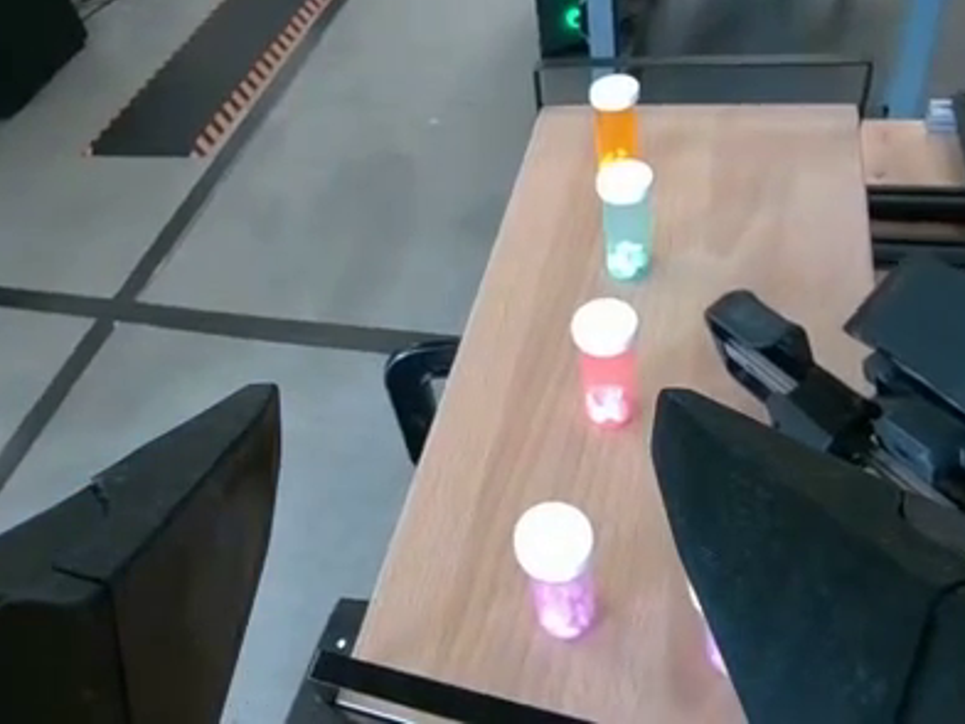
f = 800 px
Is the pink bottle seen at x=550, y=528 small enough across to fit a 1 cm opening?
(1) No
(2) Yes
1
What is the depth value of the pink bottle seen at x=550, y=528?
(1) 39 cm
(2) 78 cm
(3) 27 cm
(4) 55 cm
3
